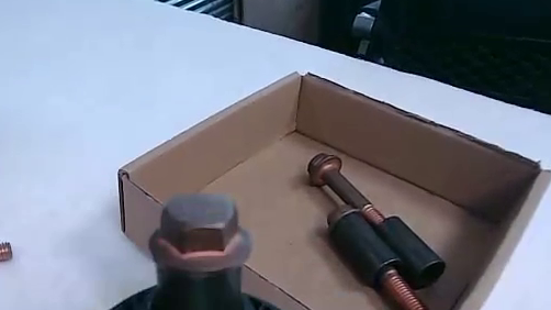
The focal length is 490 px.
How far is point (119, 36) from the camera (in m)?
0.459
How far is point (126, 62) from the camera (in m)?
0.422
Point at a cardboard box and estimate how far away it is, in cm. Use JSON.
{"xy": [465, 194], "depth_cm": 28.1}
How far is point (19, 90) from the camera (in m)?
0.375
